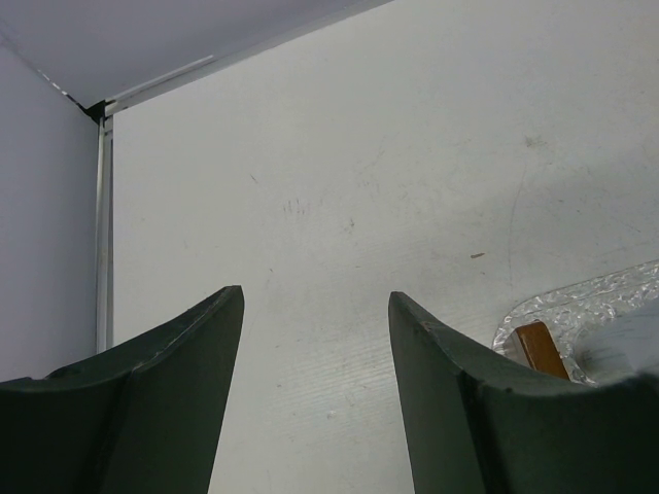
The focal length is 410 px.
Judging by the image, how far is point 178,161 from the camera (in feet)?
1.665

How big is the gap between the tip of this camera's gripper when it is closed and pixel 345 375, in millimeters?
235

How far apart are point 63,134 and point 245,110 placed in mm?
263

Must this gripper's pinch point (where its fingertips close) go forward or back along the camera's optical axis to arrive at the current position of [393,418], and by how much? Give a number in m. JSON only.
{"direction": "forward", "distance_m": 0.189}

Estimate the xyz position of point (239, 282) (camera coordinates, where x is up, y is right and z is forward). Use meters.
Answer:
(-0.033, -0.092, 0.425)

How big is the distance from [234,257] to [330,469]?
0.227 meters

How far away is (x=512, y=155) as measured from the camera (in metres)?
0.392

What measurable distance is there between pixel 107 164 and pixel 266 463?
1.486 feet

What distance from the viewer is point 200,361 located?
0.341ft

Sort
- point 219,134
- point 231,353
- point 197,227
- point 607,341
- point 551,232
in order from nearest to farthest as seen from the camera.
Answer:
point 231,353 → point 607,341 → point 551,232 → point 197,227 → point 219,134

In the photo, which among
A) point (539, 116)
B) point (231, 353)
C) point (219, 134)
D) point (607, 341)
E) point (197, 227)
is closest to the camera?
point (231, 353)

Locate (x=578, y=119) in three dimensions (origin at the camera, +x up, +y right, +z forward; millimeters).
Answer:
(127, 242, 387)

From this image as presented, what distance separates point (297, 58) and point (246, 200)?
0.203 m

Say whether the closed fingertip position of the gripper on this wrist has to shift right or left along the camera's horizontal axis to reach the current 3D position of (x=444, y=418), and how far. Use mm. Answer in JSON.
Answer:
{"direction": "right", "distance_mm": 27}

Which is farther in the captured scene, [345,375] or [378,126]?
[378,126]

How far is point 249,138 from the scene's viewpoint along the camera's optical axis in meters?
0.488

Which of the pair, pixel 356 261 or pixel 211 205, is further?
pixel 211 205

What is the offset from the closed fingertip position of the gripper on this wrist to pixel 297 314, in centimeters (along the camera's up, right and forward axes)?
(-4.4, -2.4, 24.7)

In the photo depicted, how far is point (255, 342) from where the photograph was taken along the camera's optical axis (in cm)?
39.7

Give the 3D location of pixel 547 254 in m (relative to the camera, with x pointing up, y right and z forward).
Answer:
(-0.003, 0.193, 0.352)

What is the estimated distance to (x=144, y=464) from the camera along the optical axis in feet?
0.246

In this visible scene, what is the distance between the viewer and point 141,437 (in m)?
0.073

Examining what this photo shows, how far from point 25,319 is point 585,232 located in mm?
556

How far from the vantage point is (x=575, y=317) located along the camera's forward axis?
1.076 ft

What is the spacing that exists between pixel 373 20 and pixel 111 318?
47.8cm

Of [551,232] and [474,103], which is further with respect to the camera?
[474,103]

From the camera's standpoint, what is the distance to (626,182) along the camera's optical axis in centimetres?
35.5
